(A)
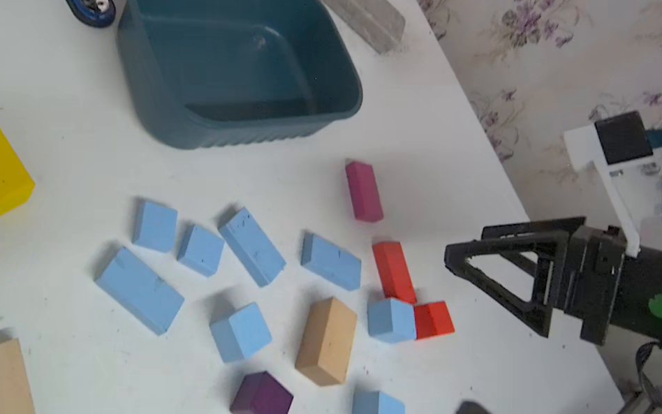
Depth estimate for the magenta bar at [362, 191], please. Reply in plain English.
0.528 m, roughly.
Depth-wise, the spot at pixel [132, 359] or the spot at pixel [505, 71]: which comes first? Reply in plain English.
The spot at pixel [132, 359], by the look of it.
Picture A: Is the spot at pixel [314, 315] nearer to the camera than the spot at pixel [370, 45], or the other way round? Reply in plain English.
The spot at pixel [314, 315] is the nearer one.
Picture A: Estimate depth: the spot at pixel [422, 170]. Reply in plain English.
It's roughly 0.646 m from the lens.
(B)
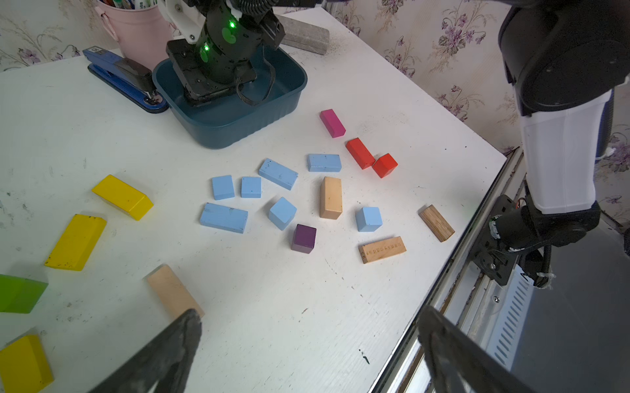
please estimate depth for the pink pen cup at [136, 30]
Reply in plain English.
Approximately 0.347 m.
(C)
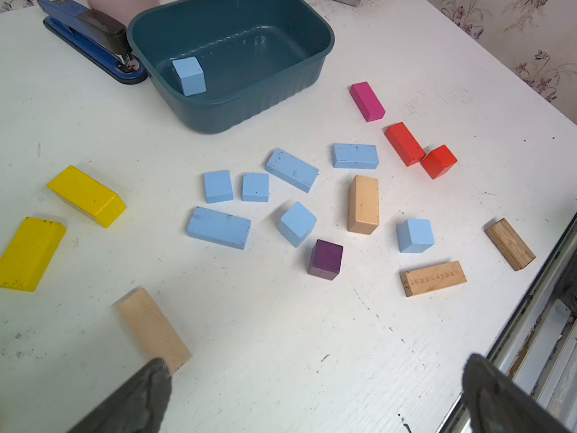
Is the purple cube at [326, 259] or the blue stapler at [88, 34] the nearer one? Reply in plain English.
The purple cube.
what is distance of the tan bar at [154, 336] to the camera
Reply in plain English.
Around 0.279 m.
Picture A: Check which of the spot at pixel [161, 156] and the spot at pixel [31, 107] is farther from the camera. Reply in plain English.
The spot at pixel [161, 156] is further away.
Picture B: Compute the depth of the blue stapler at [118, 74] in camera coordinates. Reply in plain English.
Looks like 0.362 m.
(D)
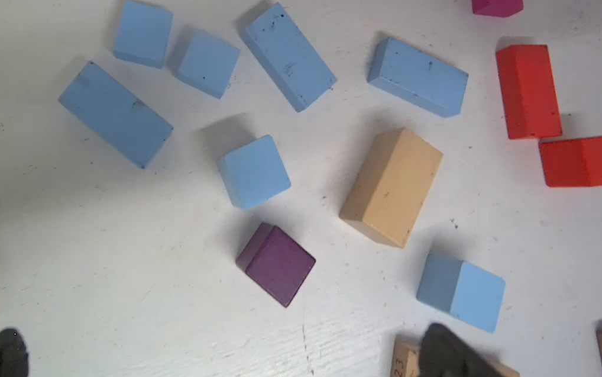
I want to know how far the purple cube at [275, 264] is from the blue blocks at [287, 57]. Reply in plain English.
About 0.114 m.
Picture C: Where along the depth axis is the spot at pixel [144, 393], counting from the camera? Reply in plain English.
Close to 0.087 m.
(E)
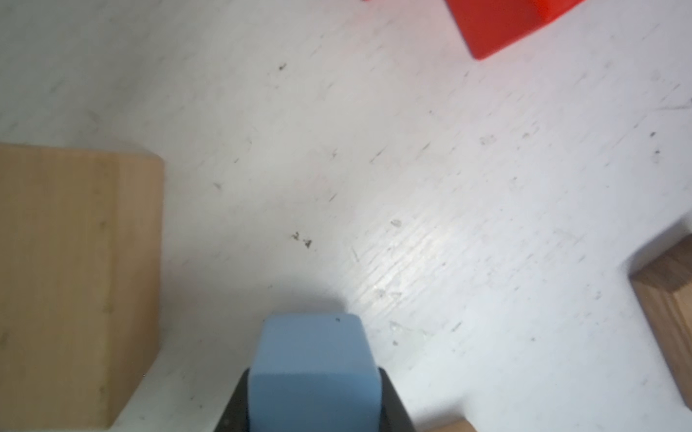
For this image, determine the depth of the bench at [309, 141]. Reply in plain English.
Depth: 0.101 m.
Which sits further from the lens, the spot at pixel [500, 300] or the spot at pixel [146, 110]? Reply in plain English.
It would be the spot at pixel [500, 300].
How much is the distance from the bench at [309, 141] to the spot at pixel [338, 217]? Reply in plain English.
Roughly 0.024 m.
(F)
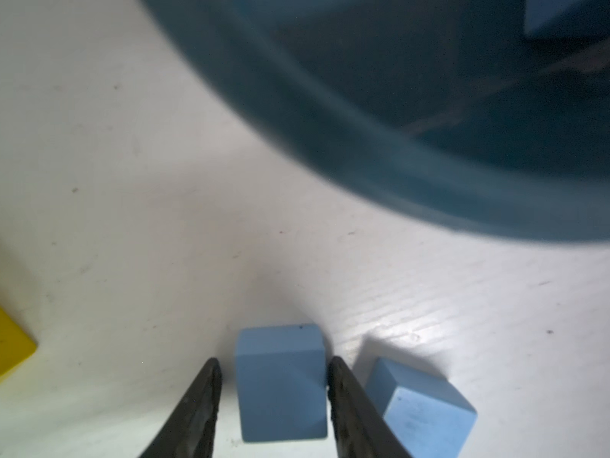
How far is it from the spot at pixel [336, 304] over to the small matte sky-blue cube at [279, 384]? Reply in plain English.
It's about 0.032 m.
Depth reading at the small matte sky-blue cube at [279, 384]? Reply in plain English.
Roughly 0.084 m.
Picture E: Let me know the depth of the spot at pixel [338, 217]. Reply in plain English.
Close to 0.106 m.
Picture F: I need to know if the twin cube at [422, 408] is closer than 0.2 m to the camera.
yes
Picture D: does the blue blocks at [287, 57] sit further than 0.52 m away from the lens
no
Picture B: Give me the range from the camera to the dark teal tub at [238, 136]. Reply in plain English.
It's 0.381 m away.
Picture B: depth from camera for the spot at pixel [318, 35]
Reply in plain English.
It's about 0.570 m away.
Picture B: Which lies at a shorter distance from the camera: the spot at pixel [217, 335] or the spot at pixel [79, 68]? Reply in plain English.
The spot at pixel [217, 335] sits closer.
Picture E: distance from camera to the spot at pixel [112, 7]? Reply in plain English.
0.085 m from the camera.
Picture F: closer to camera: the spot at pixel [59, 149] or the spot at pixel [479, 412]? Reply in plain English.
The spot at pixel [59, 149] is nearer.
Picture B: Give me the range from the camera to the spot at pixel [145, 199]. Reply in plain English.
Looks like 0.295 m.
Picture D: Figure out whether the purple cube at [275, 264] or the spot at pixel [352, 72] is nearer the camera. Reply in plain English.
the purple cube at [275, 264]
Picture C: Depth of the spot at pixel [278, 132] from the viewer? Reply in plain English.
It's roughly 0.402 m from the lens.
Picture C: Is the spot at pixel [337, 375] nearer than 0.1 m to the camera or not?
no
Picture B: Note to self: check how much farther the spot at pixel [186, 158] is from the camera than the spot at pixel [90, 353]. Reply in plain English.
by 0.130 m
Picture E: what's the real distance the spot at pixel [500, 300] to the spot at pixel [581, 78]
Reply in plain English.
It's about 0.075 m.
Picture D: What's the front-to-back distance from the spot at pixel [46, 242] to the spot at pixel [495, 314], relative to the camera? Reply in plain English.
The spot at pixel [495, 314] sits 0.059 m further back.
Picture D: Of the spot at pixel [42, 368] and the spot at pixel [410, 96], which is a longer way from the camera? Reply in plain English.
The farther one is the spot at pixel [410, 96].
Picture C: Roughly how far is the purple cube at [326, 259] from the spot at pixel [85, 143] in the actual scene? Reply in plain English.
It comes to 0.302 m.
